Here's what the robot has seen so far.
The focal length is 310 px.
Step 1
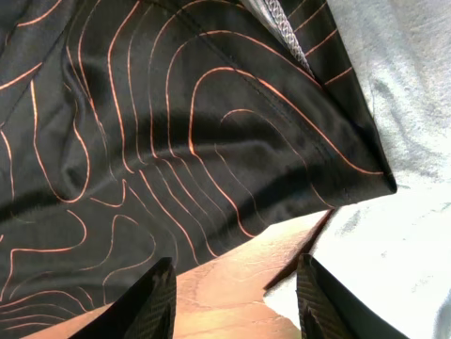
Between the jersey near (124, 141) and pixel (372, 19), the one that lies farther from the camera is the jersey near (124, 141).
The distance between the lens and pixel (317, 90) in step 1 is 12.4cm.
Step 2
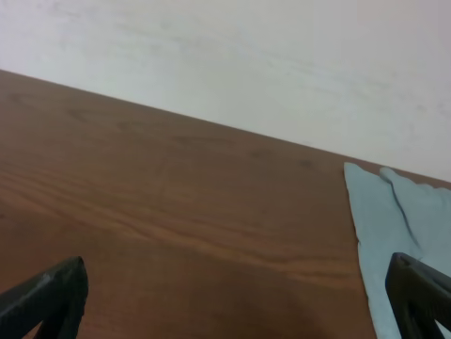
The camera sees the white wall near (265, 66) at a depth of 55.3cm.
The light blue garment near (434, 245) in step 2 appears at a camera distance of 40.5cm.
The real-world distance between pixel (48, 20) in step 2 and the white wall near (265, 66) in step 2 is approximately 41.6cm.
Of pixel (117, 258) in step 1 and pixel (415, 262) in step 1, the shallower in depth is pixel (415, 262) in step 1.
